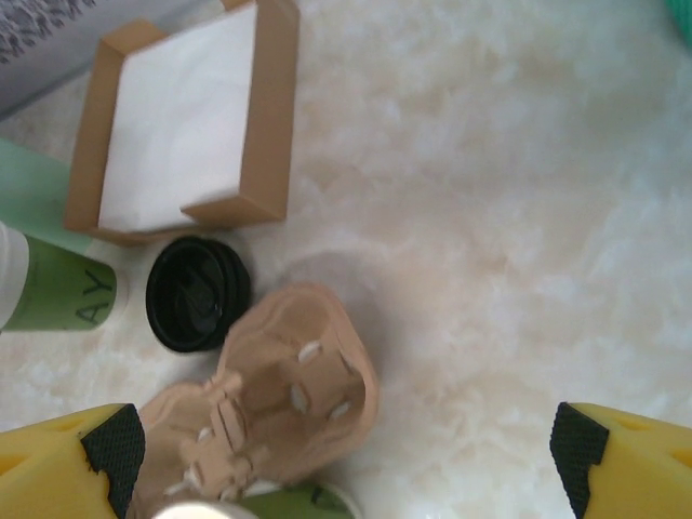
Input: Which way along the image's horizontal axis does the green cup need to go to meet the brown pulp cup carrier? Reply with left or right.
Output: right
Input: With the gripper held still, toward which side of the image should the black lid be moved to come in line with it?
Output: right
Input: is the black lid down or up from the brown pulp cup carrier in the frame
Output: up
Input: Is the gripper's fingertip position short of the green cup after moving 0.09 metres forward?
Output: yes
